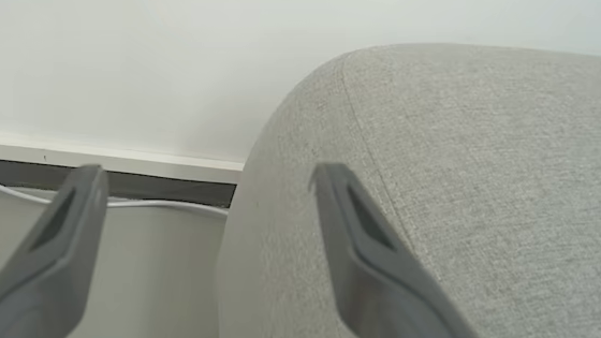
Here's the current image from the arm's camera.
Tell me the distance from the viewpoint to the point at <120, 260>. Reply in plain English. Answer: About 50.0 cm from the camera.
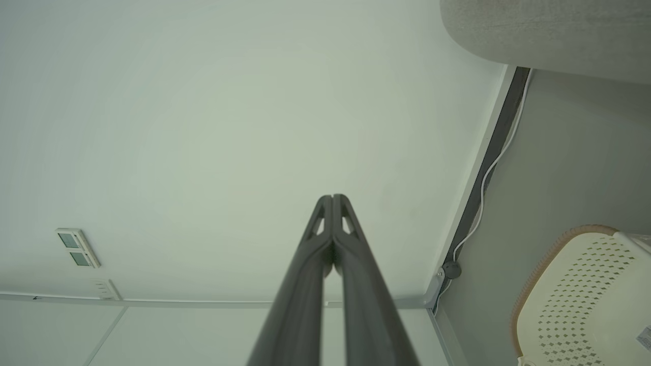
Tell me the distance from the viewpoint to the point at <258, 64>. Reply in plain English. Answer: About 49.9 cm from the camera.
